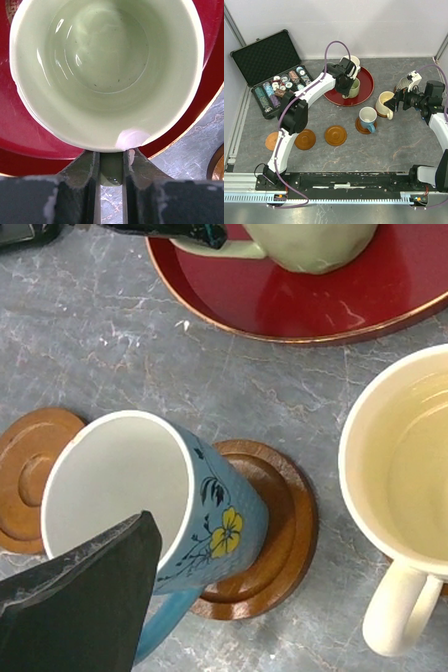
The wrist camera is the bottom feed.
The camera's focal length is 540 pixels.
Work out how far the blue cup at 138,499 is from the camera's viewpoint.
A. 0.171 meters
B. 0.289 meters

B

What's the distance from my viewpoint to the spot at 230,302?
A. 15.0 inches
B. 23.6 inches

A

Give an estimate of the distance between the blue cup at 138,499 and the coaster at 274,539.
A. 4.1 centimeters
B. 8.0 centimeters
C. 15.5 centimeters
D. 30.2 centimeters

B

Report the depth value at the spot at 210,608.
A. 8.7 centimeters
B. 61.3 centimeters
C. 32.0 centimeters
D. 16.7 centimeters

C

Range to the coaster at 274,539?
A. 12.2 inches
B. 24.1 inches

A

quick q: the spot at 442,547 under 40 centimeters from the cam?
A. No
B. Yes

B

